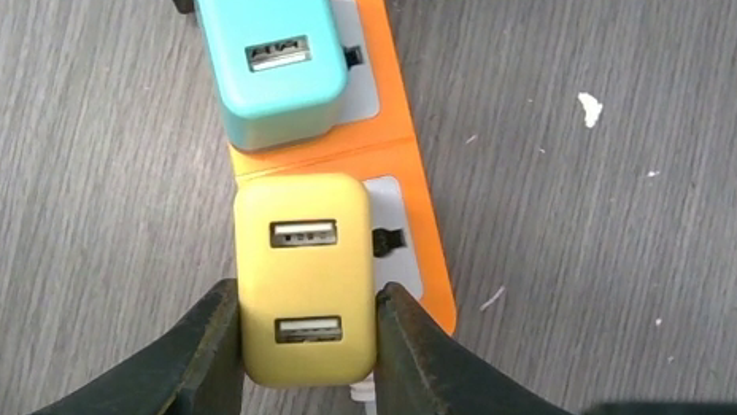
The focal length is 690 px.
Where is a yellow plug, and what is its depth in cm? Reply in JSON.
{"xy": [302, 213], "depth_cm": 12.9}
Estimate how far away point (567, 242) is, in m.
0.208
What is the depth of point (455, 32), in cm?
21.0
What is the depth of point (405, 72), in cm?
21.0
